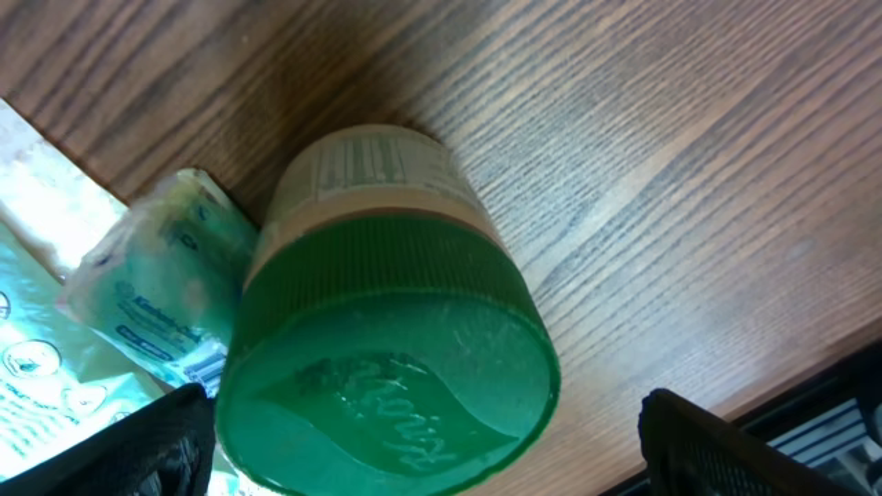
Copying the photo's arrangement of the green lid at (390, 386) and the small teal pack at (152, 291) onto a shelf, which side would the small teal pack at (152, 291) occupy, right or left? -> left
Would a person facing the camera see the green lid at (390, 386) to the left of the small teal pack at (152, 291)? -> yes
